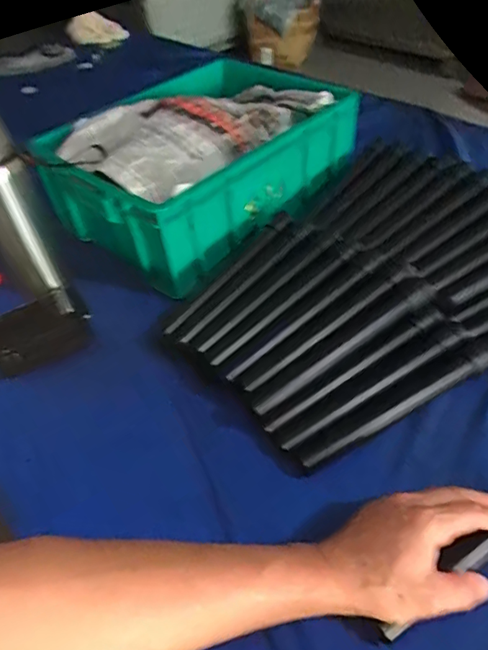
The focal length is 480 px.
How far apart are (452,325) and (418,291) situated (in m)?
0.053

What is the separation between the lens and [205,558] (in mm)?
322

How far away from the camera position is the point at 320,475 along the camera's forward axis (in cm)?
44.5

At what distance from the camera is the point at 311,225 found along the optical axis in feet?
2.104

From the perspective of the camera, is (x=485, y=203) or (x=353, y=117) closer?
(x=485, y=203)

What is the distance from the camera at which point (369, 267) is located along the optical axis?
57.4cm

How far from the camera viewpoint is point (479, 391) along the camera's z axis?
1.603 feet

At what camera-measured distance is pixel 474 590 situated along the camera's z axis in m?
0.349

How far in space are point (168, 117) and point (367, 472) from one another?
0.554m

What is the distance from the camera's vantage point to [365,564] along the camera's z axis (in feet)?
1.119

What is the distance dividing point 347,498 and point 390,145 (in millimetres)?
579

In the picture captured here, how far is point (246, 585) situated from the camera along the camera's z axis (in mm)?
318

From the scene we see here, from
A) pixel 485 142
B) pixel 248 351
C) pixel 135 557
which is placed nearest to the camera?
pixel 135 557

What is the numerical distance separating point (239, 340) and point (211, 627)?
0.925 ft

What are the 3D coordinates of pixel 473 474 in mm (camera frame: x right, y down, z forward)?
(212, 138, 445)

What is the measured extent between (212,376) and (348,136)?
0.462 meters

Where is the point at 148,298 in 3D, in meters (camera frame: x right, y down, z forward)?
(-0.126, -0.035, 0.637)

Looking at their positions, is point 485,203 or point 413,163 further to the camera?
point 413,163

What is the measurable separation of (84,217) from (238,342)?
31.8 cm

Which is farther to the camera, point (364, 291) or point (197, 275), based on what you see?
point (197, 275)

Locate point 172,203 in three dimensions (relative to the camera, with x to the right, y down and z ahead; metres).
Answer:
(-0.080, -0.136, 0.540)

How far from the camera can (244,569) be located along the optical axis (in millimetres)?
325

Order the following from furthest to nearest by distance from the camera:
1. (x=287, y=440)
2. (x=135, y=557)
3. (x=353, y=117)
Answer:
(x=353, y=117)
(x=287, y=440)
(x=135, y=557)
